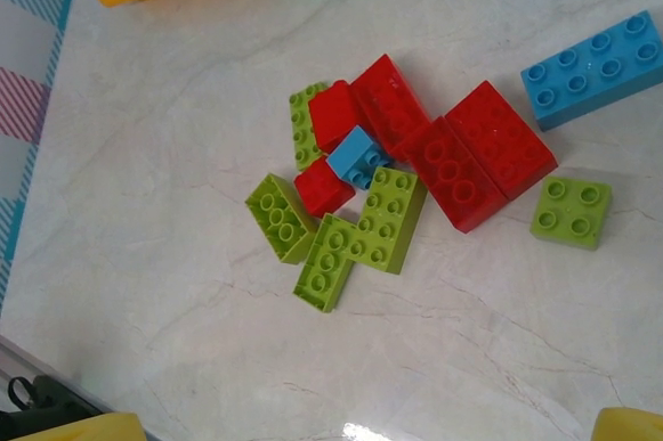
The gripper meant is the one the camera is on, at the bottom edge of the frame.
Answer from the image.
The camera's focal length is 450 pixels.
Operator: How far into the scene is the lime green lego located at (x=572, y=209), counting from the camera?
Robot: 0.23 metres
Operator: Should the hand be moved left or right to match up with the small lime green brick located at (x=308, y=152)?
Robot: left
Operator: Determine if the blue brick located at (x=622, y=60) is positioned left of the end effector. Return a boolean.
Robot: false
